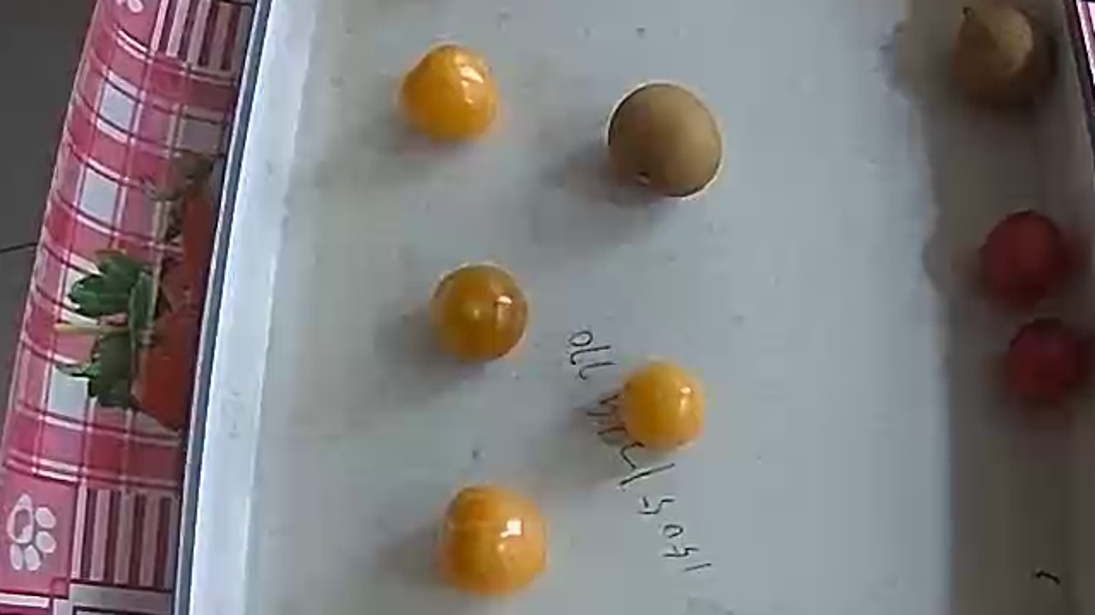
Prompt: With the camera held level facing north, which way from centre lies the white shallow tray @ (873,533), west or east?
Response: east

Prompt: To look directly at the white shallow tray @ (873,533), should a person sharing the camera's viewpoint turn left or right?
Response: right

